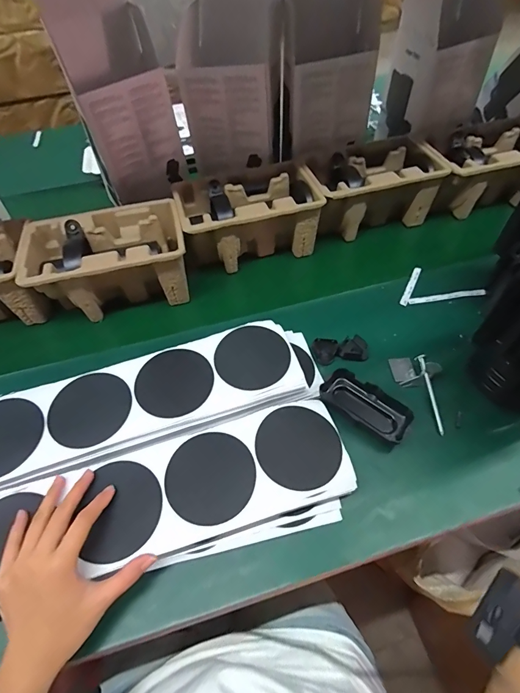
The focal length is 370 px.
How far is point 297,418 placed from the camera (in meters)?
0.424

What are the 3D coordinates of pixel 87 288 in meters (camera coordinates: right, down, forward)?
(-0.245, -0.083, 0.518)

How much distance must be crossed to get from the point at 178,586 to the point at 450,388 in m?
0.390

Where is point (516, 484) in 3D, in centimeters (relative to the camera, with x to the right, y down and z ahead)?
(27.9, 15.0, 39.8)

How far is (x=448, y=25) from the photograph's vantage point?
2.309 feet

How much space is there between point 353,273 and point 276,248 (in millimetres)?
156

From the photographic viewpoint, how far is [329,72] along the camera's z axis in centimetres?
60.7

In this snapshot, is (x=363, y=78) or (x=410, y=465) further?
(x=363, y=78)

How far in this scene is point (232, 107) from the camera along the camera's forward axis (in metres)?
0.641

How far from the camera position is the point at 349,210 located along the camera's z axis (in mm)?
618

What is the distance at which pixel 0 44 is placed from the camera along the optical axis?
4.192ft

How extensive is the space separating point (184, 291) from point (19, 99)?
1469 mm

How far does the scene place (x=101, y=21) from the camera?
588 mm

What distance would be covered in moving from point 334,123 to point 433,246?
0.986 ft

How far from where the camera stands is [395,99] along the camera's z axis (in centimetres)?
72.5

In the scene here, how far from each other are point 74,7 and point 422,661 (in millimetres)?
1450

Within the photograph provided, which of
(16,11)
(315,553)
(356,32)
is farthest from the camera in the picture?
(16,11)

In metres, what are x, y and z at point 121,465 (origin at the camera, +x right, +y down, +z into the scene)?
(-0.150, 0.128, 0.395)

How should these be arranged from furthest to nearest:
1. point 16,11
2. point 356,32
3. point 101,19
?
1. point 16,11
2. point 356,32
3. point 101,19

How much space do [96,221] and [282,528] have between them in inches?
20.38

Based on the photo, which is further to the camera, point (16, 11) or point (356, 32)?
point (16, 11)

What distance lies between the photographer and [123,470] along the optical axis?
391 mm
